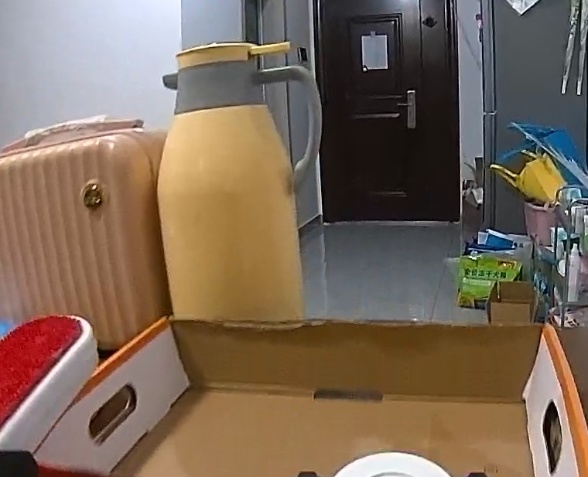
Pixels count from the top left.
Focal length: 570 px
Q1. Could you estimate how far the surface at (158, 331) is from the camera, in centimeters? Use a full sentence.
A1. The camera sees the surface at (158, 331) at a depth of 48.0 centimeters.

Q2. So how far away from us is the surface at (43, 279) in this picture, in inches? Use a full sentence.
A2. The surface at (43, 279) is at a depth of 23.6 inches.

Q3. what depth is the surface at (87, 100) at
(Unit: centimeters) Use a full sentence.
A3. Along the camera's viewing axis, the surface at (87, 100) is 294.9 centimeters out.

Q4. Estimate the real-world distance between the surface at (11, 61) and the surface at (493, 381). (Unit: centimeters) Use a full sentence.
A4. The surface at (493, 381) lies at a distance from the surface at (11, 61) of about 345.6 centimeters.

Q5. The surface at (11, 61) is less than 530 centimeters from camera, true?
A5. yes

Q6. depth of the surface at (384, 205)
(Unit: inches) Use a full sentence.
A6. The estimated depth of the surface at (384, 205) from the camera is 185.7 inches.

